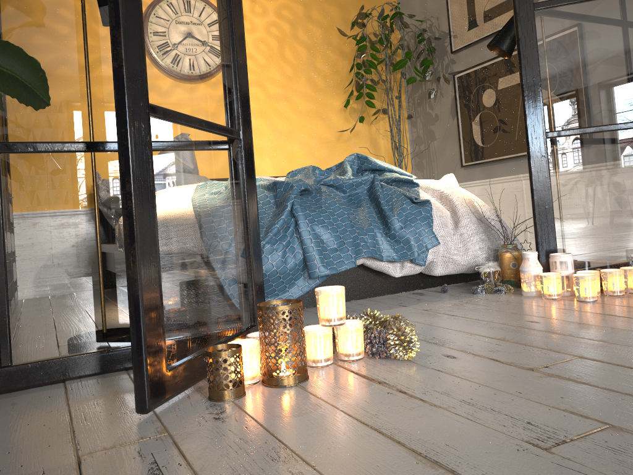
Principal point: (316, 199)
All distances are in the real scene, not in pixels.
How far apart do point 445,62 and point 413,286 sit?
2.84 metres

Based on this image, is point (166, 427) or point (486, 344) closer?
point (166, 427)

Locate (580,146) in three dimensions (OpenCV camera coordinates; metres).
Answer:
(1.10, -0.22, 2.28)

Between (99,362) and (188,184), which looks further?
(99,362)

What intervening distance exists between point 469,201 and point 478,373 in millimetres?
1600

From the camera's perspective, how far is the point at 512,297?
2.23 m

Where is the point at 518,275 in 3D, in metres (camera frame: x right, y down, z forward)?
(0.91, 0.34, 2.46)

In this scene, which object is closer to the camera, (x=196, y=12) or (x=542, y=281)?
(x=196, y=12)

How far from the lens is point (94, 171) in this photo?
1.54 meters

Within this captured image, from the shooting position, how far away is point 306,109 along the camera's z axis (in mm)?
4855

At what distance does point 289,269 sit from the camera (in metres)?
2.20

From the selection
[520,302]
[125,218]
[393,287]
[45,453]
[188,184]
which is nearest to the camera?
[45,453]

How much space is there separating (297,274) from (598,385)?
51.7 inches

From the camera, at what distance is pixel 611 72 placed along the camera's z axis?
7.37 feet

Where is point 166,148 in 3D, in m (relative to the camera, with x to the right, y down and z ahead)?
(-0.35, -0.12, 1.29)

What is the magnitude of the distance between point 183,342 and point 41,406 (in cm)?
36

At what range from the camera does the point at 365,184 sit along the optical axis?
8.66 ft

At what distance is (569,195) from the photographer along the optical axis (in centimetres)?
229

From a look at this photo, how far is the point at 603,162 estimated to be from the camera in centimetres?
225

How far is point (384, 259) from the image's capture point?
2.39 meters

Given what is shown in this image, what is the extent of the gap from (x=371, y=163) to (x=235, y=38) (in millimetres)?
1483

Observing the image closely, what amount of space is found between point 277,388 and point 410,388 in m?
0.30

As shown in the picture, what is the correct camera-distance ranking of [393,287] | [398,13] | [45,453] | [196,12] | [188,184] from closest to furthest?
[45,453], [188,184], [196,12], [393,287], [398,13]
